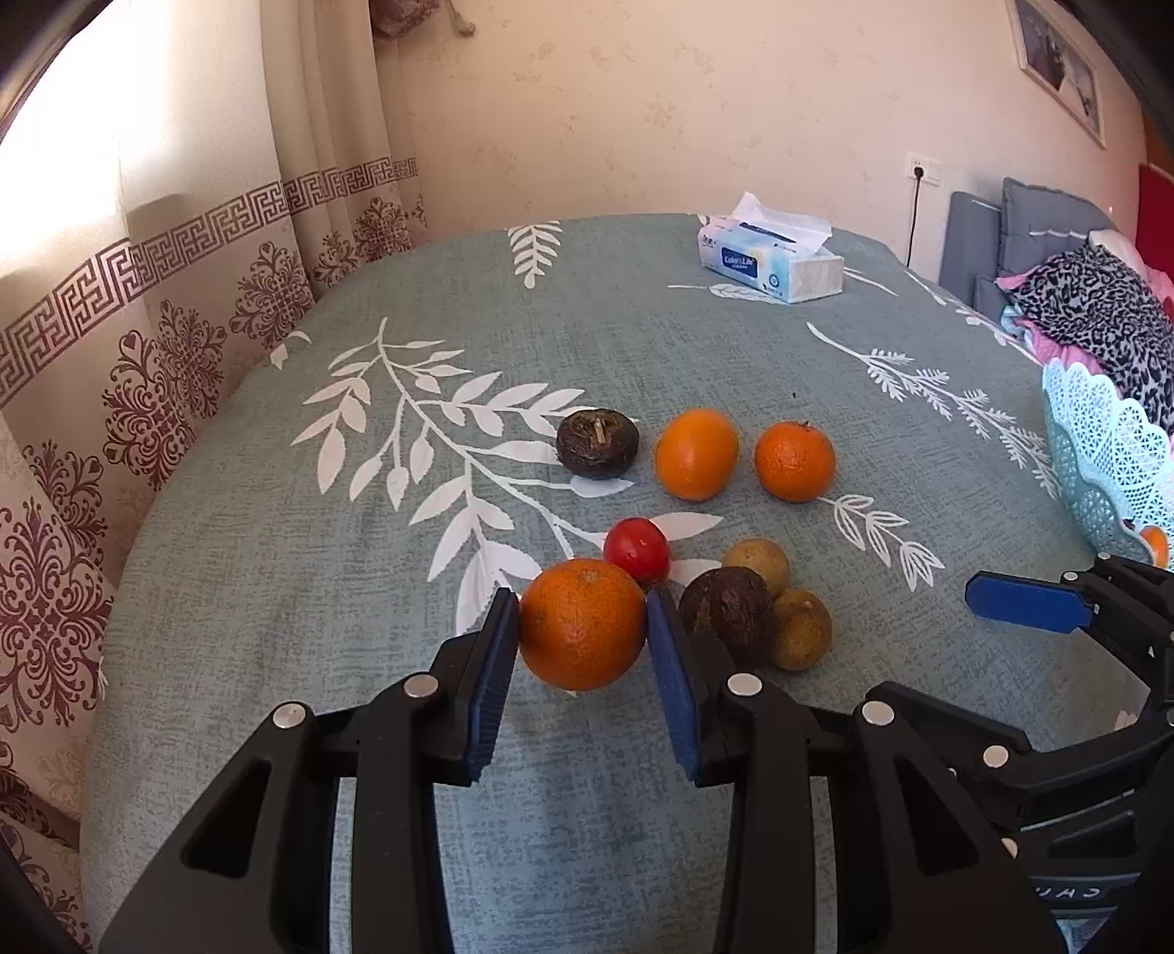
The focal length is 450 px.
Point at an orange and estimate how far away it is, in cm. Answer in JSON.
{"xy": [580, 637], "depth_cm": 11.2}
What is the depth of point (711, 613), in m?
0.13
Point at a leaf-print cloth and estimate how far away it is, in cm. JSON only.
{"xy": [279, 571], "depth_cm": 17.6}
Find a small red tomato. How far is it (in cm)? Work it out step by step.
Position in the image: (637, 548)
Edges: (612, 529), (669, 569)
Span in the image = sqrt((669 - 612)**2 + (569 - 529)**2) = 70 px
Real span ~ 2.5 cm
Distance from the camera = focal length * real span / span in the image = 450 * 2.5 / 70 = 16.1 cm
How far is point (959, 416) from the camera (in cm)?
23.2
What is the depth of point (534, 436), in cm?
24.2
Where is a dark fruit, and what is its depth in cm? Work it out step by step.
Position in the image: (596, 445)
Edges: (556, 443), (638, 443)
Span in the image = 638 - 556 = 82 px
Real span ~ 3.8 cm
Distance from the camera = focal length * real span / span in the image = 450 * 3.8 / 82 = 20.9 cm
